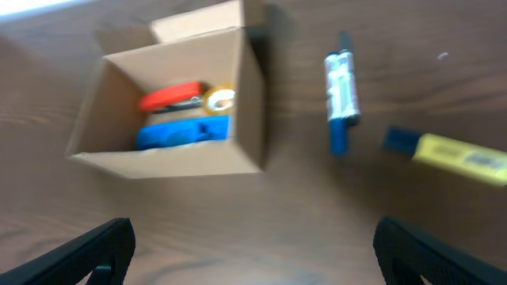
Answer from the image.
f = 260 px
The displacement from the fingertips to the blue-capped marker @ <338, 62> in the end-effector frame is 11 centimeters right, 3 centimeters up and 26 centimeters forward.
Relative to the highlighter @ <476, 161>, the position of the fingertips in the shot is lower.
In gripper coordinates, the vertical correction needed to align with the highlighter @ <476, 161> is 4 centimeters down.
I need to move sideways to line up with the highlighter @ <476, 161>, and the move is 21 centimeters right.
